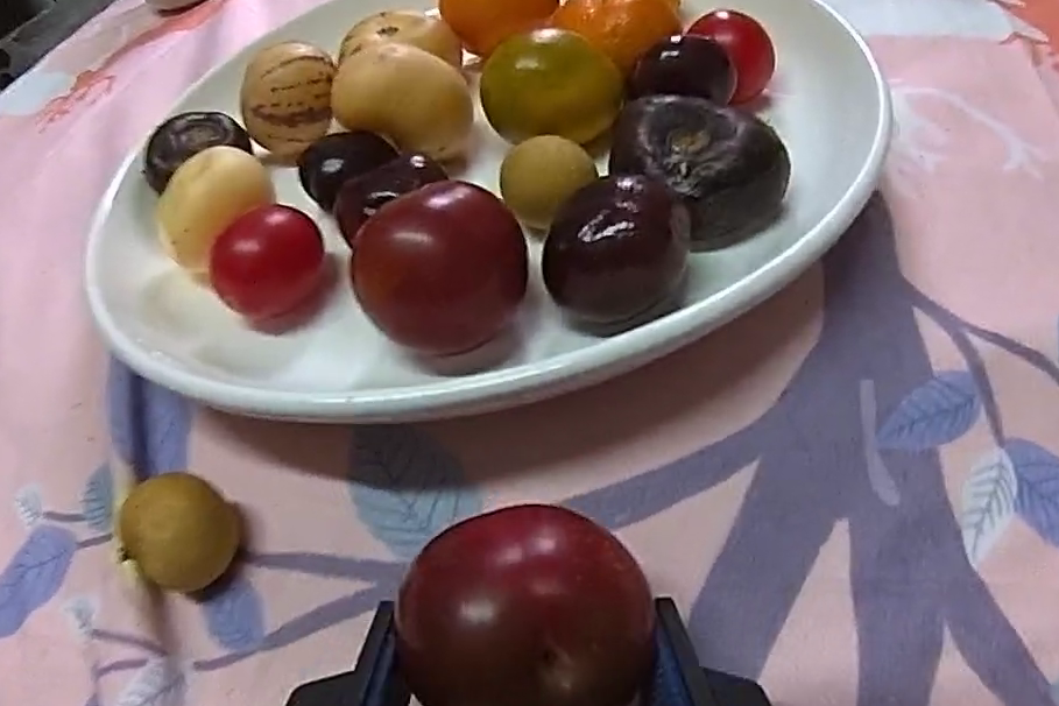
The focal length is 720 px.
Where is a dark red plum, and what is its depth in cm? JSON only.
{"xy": [524, 629], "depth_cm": 9.8}
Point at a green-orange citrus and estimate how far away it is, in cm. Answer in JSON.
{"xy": [552, 86], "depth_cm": 18.6}
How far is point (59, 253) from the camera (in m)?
0.261
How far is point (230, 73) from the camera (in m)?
0.252
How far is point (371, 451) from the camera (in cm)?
16.7
